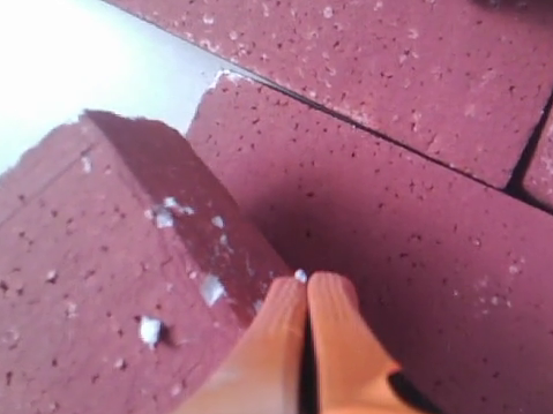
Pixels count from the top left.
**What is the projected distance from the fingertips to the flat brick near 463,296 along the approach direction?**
6.7 centimetres

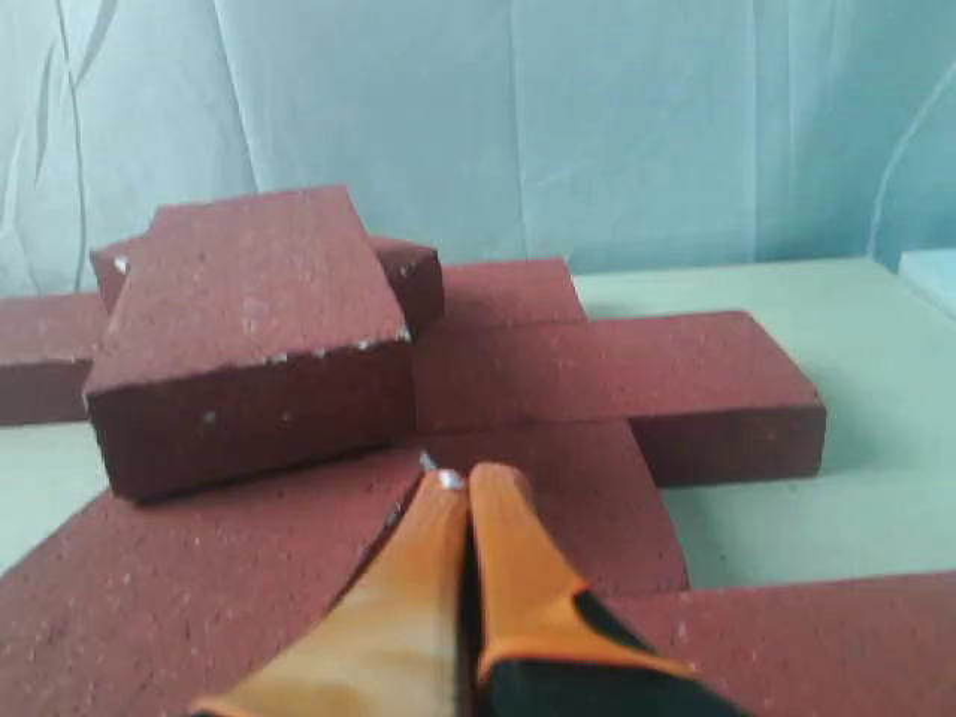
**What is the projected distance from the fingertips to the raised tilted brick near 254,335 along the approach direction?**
17.7 centimetres

